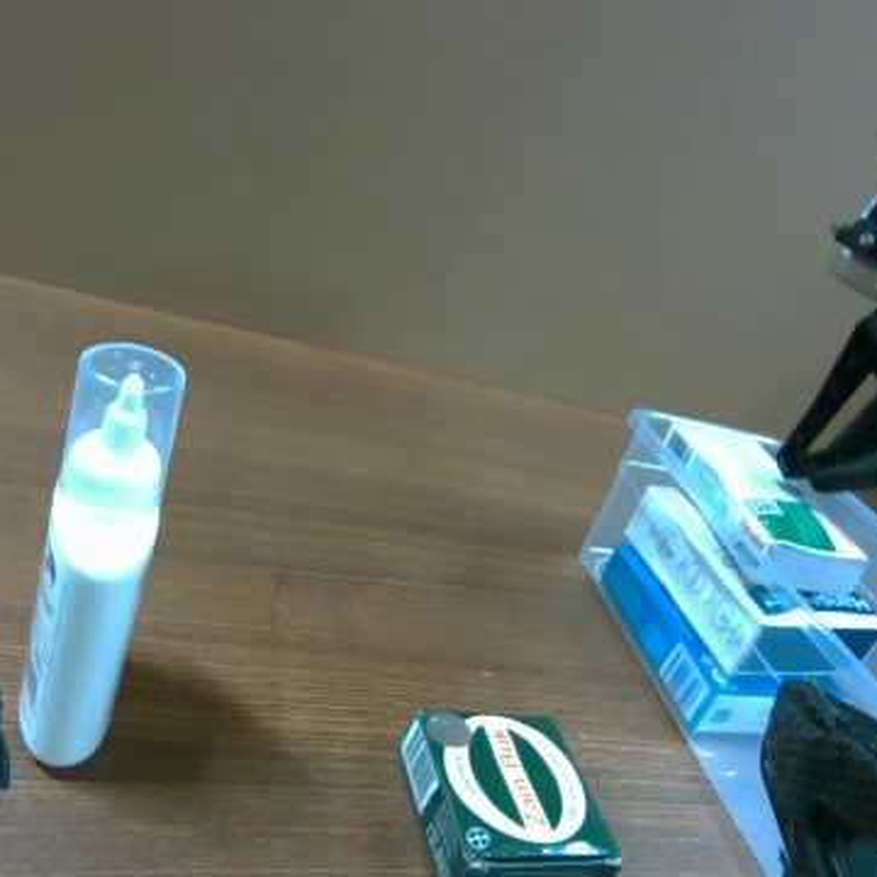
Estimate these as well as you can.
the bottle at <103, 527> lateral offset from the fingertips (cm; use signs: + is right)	-7.9
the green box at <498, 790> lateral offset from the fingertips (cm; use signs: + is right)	+3.9
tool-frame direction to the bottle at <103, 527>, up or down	down
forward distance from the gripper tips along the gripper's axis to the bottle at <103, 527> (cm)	11.5
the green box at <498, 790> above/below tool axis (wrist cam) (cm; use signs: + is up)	-16.3
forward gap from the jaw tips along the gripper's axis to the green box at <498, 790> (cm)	12.7
